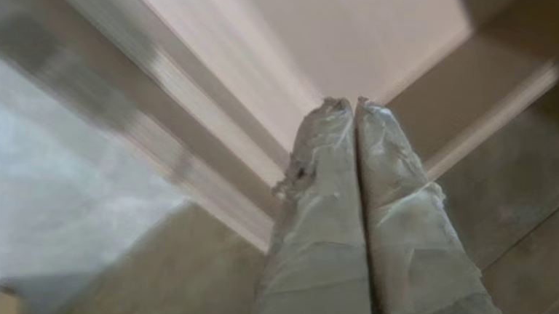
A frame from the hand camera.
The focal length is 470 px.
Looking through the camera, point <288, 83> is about 0.495 m away.
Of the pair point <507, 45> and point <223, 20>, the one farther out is point <507, 45>.
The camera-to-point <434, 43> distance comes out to 0.534 m.
